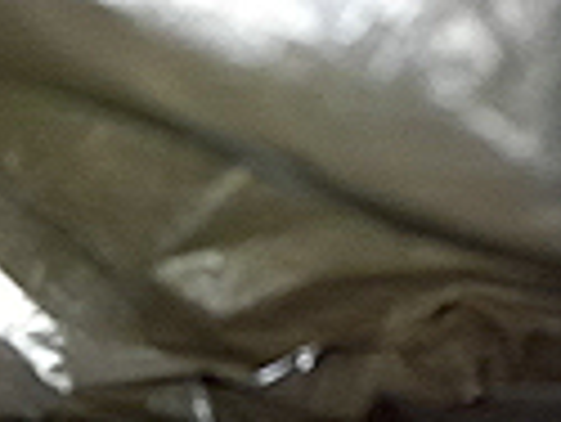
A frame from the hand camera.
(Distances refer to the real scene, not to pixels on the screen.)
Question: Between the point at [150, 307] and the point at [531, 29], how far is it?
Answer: 17.3 cm

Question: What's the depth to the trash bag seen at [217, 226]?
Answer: 16.3 cm

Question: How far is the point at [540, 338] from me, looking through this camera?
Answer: 13.9 cm

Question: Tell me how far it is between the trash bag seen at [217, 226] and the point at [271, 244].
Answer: 2.3 cm

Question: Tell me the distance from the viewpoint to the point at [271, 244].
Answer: 16.2 cm

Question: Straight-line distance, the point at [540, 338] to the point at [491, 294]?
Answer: 2.4 cm

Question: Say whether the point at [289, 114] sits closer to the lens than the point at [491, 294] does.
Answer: nope

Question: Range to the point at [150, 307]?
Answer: 12.5 cm

